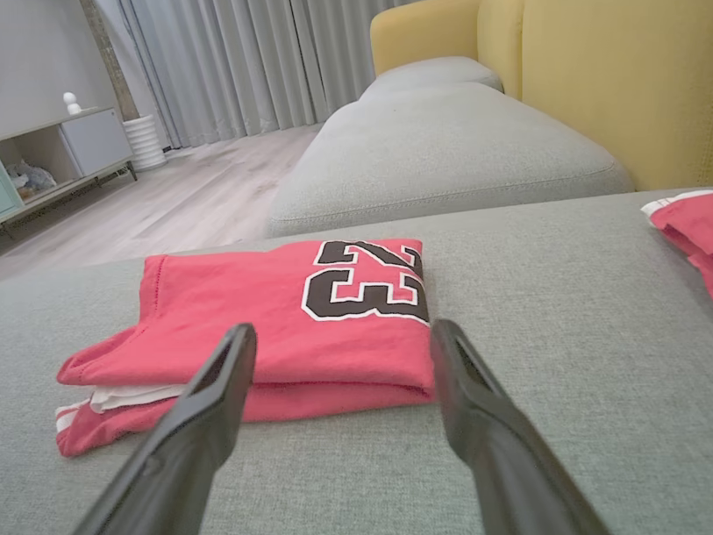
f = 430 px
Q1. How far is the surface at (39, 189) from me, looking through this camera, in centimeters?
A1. 241.5 cm

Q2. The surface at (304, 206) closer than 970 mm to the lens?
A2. Yep

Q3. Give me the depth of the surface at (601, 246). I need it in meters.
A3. 0.323 m

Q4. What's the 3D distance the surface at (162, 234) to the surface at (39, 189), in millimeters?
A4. 1215 mm

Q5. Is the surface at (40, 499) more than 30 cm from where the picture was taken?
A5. Nope

